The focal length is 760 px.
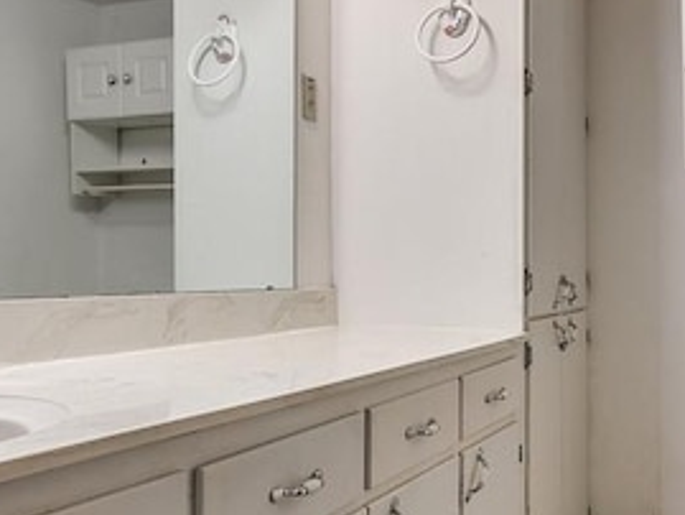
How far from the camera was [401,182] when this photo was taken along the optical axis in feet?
6.87

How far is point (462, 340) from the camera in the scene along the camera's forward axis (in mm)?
1712

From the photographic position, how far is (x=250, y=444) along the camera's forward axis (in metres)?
1.00

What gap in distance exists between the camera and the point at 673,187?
2.38 metres

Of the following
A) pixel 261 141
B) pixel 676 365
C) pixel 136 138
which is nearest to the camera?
pixel 136 138

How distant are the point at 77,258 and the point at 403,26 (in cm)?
108

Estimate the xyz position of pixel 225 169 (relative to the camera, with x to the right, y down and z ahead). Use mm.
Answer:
(-264, -209, 1882)

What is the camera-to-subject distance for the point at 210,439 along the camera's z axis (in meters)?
0.94

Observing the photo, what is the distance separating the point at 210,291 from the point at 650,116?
5.12ft

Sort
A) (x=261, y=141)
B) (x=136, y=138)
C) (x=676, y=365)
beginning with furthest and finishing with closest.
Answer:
(x=676, y=365) → (x=261, y=141) → (x=136, y=138)

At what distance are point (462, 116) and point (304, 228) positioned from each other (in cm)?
52

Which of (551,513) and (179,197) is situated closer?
(179,197)

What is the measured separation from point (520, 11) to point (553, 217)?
59 cm

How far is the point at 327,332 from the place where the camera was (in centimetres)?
201

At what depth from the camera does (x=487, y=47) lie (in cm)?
194

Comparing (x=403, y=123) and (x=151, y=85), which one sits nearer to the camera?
(x=151, y=85)

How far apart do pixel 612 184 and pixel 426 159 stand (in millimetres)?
819

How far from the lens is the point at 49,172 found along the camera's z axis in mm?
1495

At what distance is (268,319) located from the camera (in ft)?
6.38

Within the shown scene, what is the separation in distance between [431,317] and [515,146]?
50 centimetres

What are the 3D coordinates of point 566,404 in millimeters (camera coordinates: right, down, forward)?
(695, 450, 2260)

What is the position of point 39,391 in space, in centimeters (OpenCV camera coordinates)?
(-42, 19, 116)

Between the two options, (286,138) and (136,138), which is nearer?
(136,138)
